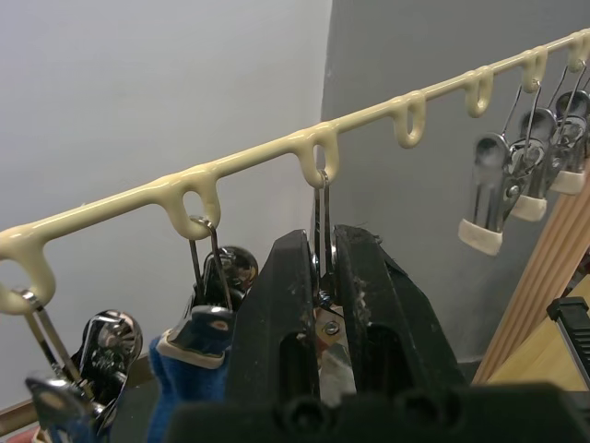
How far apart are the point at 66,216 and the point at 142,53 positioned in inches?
22.93

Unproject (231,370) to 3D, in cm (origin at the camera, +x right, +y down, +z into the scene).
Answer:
(-1.2, 2.6, 6.4)

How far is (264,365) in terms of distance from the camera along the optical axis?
0.062m

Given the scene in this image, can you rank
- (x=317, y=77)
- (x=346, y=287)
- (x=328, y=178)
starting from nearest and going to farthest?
(x=346, y=287) → (x=328, y=178) → (x=317, y=77)

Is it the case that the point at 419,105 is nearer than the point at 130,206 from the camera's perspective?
No

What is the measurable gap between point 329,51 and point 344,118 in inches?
25.53

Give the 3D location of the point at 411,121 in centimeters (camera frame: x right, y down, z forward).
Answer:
(4.7, -4.1, 14.8)

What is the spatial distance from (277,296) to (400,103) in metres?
0.092

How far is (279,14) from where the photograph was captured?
0.643 m

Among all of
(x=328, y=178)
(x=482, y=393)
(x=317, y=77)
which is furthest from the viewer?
(x=317, y=77)

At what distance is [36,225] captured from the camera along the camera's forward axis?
0.300ft

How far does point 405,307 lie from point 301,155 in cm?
6.0

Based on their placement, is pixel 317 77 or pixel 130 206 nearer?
pixel 130 206

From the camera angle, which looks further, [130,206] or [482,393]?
[130,206]

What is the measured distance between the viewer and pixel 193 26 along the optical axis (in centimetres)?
58.3

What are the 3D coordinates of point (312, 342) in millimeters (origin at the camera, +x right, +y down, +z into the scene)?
(3, 22, 66)

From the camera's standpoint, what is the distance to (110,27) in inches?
20.98

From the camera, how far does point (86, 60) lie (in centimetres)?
54.7

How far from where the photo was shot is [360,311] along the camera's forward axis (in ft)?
0.221

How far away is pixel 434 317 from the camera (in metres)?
0.070

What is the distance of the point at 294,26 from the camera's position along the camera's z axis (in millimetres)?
665
